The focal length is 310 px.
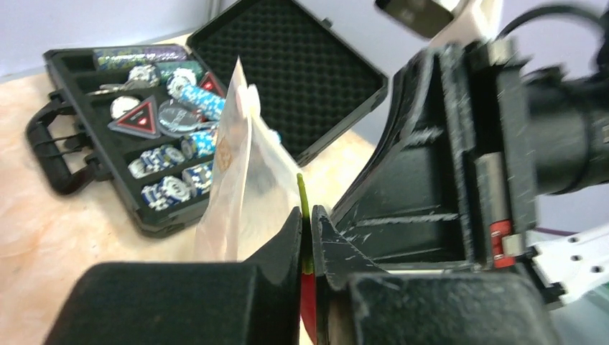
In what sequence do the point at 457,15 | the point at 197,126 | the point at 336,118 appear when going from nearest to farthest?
the point at 457,15
the point at 197,126
the point at 336,118

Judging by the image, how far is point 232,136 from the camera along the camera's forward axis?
0.167 m

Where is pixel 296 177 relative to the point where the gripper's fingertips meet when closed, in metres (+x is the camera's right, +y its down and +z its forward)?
(-0.007, -0.017, 0.006)

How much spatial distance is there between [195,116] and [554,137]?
42.4cm

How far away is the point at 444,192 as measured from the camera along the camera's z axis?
0.148 meters

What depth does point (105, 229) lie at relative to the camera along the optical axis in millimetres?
367

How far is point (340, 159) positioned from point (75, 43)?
0.509 m

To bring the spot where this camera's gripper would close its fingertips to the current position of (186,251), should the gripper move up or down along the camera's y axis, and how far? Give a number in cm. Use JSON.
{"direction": "down", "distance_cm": 7.9}

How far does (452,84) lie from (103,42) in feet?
2.138

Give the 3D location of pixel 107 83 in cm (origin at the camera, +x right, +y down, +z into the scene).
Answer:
(-30.6, -13.4, 46.5)

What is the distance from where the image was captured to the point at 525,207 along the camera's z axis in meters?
0.127

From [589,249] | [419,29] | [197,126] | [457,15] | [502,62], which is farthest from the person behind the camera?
[197,126]

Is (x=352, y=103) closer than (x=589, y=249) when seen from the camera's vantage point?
No

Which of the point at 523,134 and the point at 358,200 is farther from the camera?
the point at 358,200

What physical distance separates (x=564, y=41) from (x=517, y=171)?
51.9cm

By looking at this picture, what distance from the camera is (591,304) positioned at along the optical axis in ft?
1.942

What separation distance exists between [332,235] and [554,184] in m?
0.115

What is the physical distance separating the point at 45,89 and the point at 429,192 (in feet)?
1.867

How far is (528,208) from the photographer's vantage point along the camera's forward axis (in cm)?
12.7

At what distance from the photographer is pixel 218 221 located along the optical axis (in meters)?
0.183

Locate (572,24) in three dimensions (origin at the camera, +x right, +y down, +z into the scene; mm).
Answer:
(401, -226, 468)

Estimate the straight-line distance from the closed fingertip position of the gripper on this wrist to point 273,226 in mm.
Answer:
25

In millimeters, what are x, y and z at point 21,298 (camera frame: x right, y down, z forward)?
(-280, 122, 298)

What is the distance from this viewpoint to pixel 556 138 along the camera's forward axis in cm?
13.5

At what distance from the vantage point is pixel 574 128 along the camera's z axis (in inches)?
5.34

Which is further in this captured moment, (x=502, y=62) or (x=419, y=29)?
(x=419, y=29)

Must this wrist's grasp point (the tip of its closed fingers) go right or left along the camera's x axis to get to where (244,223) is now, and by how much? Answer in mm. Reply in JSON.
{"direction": "left", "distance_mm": 35}
